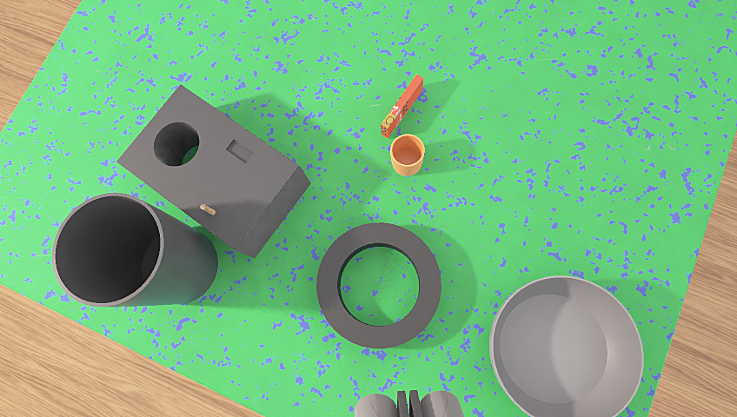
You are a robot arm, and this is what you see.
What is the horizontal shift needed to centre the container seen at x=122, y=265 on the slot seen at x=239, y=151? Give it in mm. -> 122 mm.
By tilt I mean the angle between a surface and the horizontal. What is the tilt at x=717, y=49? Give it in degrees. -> 0 degrees.
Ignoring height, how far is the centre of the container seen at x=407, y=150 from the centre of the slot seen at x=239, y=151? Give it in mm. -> 154 mm.
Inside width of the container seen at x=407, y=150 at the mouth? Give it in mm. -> 29 mm.
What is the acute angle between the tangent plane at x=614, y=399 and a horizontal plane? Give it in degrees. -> 76 degrees.
